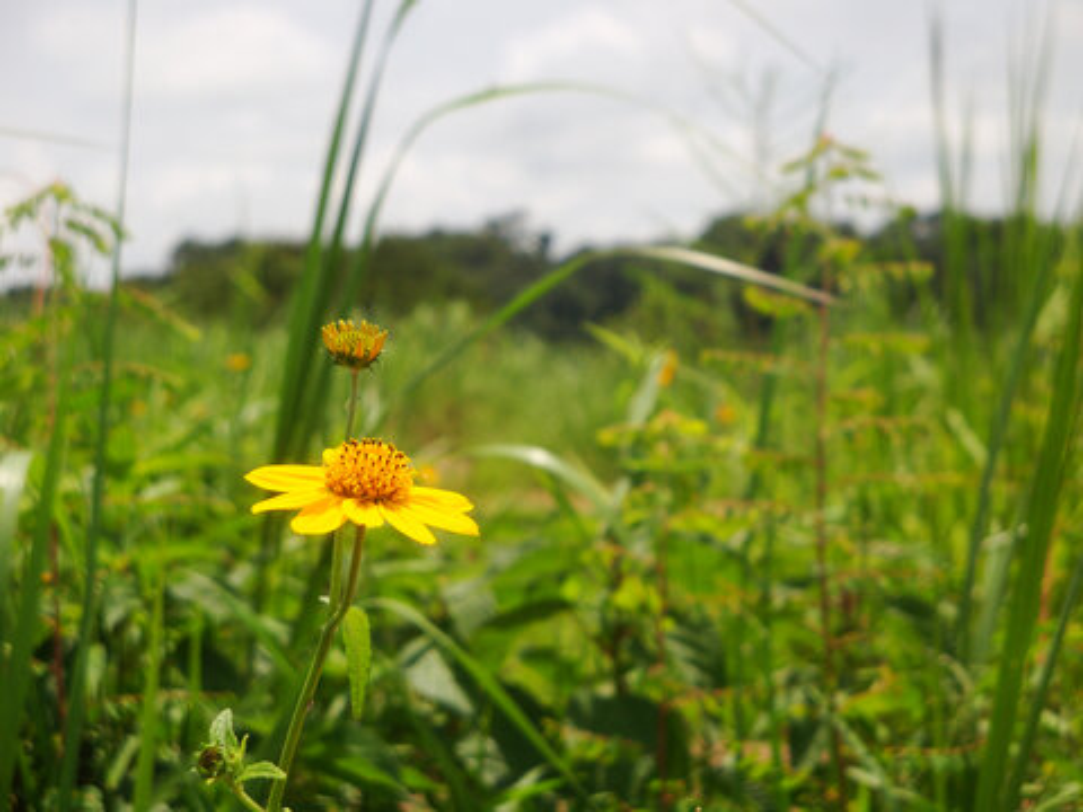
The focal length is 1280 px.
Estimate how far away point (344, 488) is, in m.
0.302
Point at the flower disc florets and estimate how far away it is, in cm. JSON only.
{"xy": [368, 472], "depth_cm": 30.1}
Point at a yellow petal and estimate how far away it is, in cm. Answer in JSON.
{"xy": [285, 477], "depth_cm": 30.9}
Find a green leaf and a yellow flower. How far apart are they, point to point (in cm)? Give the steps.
Green leaf: pixel (357, 657), depth ≈ 27.8 cm
Yellow flower: pixel (362, 492), depth ≈ 30.0 cm
Gap in the image plane ≈ 3.4 cm
Depth gap = 30.0 − 27.8 = 2.2 cm
Total distance = √(gap in the image plane² + depth gap²) = √(3.4² + 2.2²) = 4.0 cm
